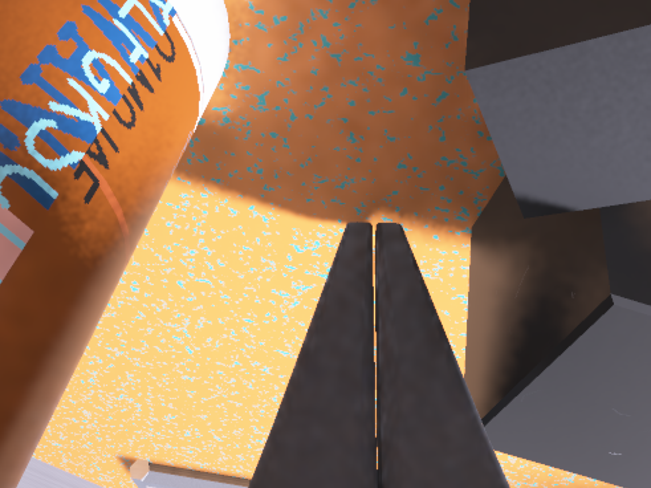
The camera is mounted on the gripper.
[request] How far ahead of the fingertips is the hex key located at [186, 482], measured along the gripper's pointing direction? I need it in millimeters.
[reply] To be level with the hex key located at [186, 482], the gripper must still advance 60 mm.
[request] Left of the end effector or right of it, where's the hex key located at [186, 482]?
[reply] The hex key located at [186, 482] is positioned to the gripper's left.
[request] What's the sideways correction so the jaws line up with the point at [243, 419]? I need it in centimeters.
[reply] The off-center distance of the point at [243, 419] from the gripper centerline is 4.5 cm to the left.
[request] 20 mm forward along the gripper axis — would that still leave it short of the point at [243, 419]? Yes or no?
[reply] Yes
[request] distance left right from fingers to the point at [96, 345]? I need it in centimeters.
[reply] The side offset from the fingertips to the point at [96, 345] works out to 9.1 cm to the left.
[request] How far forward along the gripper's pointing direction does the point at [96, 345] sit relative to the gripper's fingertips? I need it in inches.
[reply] To be level with the point at [96, 345], the gripper must still advance 1.6 in.
